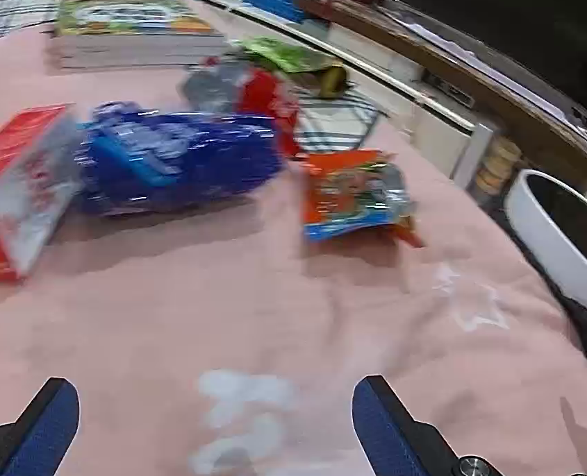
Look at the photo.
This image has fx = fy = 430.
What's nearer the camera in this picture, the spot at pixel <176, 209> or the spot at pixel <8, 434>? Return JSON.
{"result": "spot at pixel <8, 434>"}
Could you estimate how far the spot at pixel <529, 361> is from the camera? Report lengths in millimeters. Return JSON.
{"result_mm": 217}
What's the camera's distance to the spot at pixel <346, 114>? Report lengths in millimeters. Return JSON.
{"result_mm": 377}
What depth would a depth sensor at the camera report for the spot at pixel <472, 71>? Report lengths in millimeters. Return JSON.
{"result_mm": 1054}
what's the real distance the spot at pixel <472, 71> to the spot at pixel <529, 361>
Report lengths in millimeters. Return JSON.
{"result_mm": 1053}
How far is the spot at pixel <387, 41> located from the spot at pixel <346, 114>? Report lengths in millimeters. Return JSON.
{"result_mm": 950}
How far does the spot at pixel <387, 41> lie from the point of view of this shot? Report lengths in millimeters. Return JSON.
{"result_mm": 1166}
